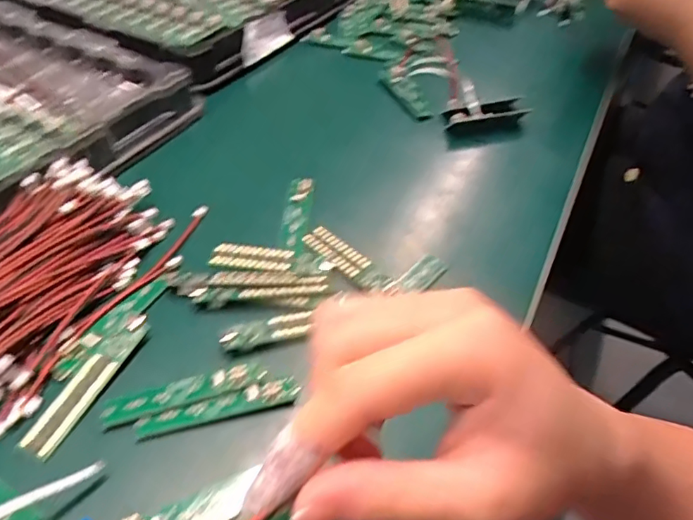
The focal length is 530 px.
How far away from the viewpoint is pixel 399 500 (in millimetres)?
133

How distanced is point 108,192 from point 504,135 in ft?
1.11

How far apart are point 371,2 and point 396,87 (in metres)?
0.20

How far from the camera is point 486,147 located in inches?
18.52

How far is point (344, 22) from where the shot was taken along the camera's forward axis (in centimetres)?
62.3

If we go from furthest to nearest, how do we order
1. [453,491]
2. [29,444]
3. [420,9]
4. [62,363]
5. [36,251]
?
1. [420,9]
2. [36,251]
3. [62,363]
4. [29,444]
5. [453,491]

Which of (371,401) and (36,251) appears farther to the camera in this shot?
(36,251)

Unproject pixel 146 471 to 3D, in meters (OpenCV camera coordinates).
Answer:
(-0.101, 0.106, 0.265)

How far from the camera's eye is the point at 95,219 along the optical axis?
348mm

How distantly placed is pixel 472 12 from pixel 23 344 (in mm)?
617

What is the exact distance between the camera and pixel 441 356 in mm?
135

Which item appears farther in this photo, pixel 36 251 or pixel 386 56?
pixel 386 56

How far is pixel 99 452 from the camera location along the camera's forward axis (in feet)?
0.88

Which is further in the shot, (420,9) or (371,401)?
(420,9)

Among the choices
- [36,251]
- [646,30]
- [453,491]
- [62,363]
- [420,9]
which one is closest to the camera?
[453,491]

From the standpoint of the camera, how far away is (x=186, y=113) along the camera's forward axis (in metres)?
0.46

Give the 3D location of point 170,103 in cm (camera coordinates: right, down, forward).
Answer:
(-14.7, -13.0, 44.1)

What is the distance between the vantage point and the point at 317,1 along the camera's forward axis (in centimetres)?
60.5

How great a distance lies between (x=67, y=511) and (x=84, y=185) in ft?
0.69

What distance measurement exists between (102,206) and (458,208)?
0.26m

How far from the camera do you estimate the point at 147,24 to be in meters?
0.56

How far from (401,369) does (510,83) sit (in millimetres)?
577

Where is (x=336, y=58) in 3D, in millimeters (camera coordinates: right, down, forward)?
(-11, -212, 555)
